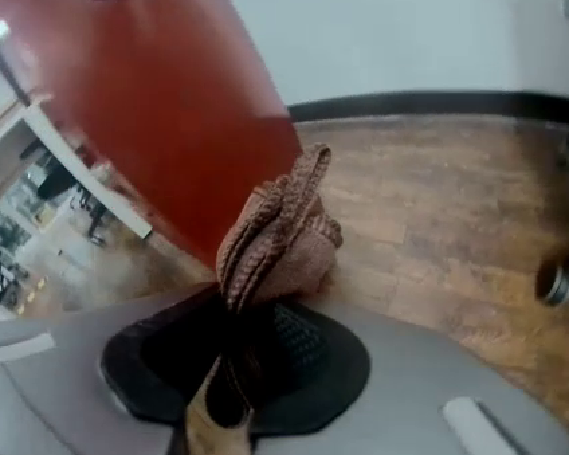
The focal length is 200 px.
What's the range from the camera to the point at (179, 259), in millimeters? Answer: 560 mm
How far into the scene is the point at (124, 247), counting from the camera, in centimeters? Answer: 70.2 cm
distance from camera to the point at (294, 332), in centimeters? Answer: 8.6 cm
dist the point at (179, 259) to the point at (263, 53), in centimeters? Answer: 88.6 cm
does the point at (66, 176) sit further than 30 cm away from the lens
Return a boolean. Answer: True
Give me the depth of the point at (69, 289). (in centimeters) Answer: 65.1 cm
